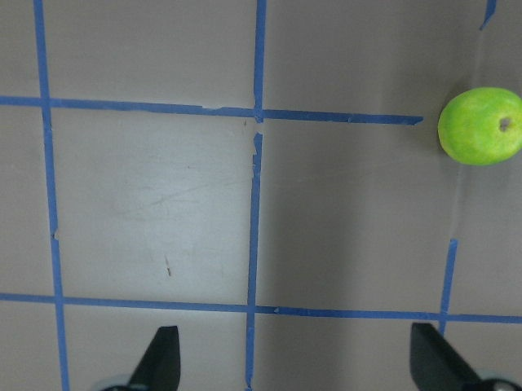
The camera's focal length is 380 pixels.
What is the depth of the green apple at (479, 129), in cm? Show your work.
Actual span ~ 7.7 cm
Edge pixels: (479, 87), (479, 164)
Span in the image = 164 - 87 = 77 px
Distance = focal length * actual span / span in the image = 380 * 7.7 / 77 = 38.0 cm
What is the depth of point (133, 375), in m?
0.113
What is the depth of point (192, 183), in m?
0.442
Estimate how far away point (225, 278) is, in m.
0.466
